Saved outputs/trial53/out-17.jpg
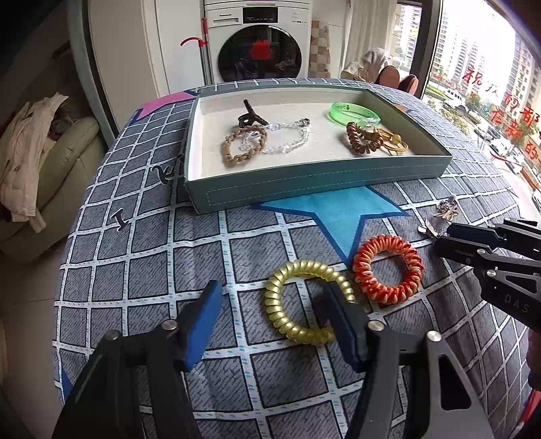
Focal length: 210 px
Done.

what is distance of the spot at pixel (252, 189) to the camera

around 15.1 centimeters

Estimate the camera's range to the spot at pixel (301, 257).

around 13.9 centimeters

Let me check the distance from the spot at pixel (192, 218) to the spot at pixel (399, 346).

around 16.0 centimeters

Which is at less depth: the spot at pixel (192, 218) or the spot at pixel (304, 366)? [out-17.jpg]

the spot at pixel (304, 366)

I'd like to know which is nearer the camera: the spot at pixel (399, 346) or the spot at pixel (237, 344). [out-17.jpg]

the spot at pixel (399, 346)

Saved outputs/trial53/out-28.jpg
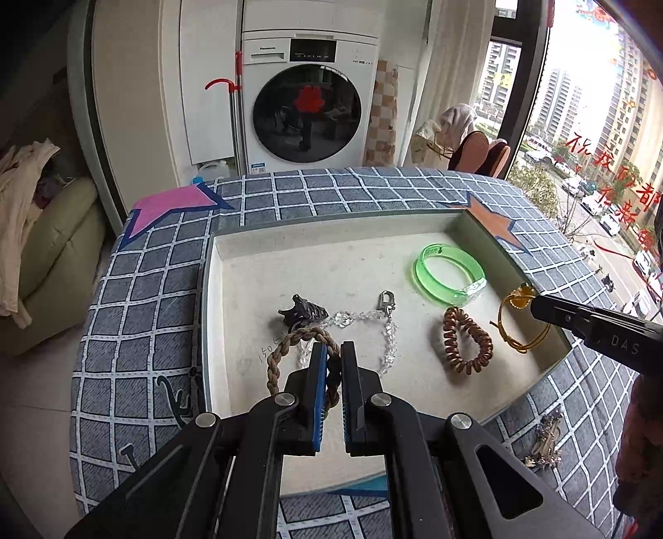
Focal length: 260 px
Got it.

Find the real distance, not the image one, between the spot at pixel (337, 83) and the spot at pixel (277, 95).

around 27.0 centimeters

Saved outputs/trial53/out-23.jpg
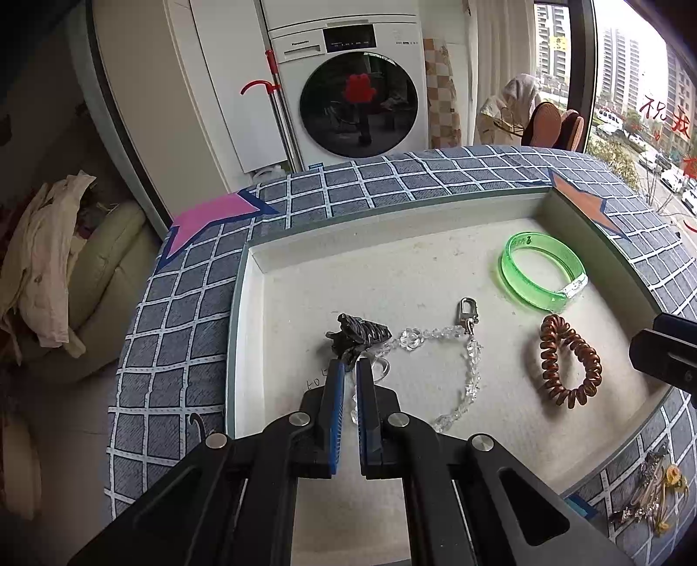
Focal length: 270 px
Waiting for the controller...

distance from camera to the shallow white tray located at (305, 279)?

around 20.4 centimeters

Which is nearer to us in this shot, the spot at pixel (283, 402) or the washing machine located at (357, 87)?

the spot at pixel (283, 402)

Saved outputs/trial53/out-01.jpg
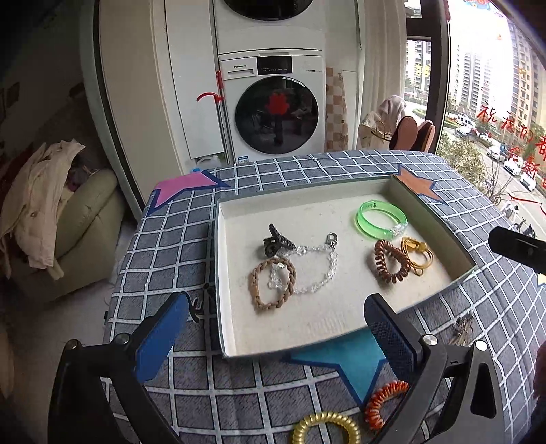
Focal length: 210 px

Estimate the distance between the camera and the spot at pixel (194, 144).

around 111.6 centimeters

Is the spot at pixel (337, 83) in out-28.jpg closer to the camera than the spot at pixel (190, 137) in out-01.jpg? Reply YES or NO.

YES

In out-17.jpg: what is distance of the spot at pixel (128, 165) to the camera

around 21.1 centimeters

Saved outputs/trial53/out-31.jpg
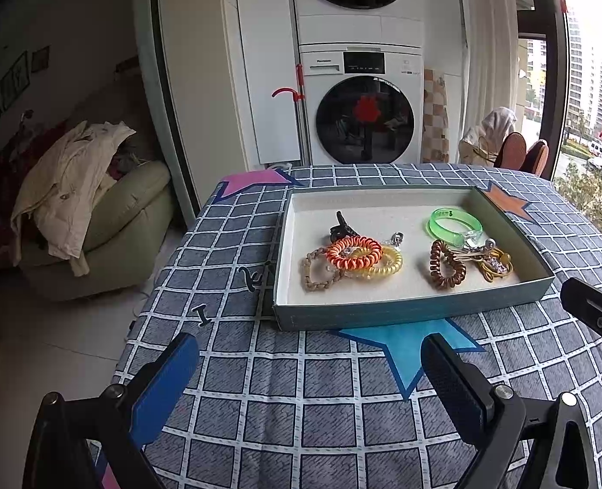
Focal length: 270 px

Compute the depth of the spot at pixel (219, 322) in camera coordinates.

around 24.4 centimeters

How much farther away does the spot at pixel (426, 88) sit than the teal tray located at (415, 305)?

around 91.1 centimeters

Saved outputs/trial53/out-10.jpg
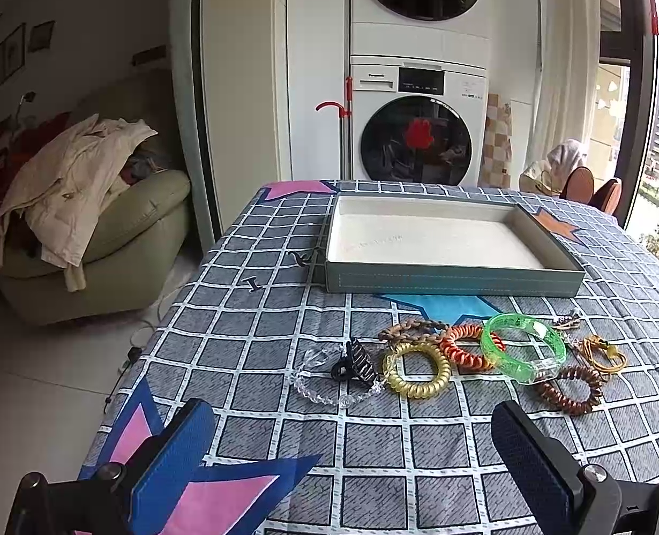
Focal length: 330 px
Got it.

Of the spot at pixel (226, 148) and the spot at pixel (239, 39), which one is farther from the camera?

the spot at pixel (226, 148)

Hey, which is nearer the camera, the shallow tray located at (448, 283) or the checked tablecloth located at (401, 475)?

the checked tablecloth

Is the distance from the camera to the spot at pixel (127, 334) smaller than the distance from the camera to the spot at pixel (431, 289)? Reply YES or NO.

NO

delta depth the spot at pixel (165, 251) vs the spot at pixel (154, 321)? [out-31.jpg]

around 100.5 centimeters

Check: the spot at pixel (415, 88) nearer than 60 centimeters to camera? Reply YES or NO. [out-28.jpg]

NO

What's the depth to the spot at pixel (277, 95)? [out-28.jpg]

around 84.6 centimeters

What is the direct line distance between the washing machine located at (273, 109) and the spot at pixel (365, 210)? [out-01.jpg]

around 102.4 centimeters

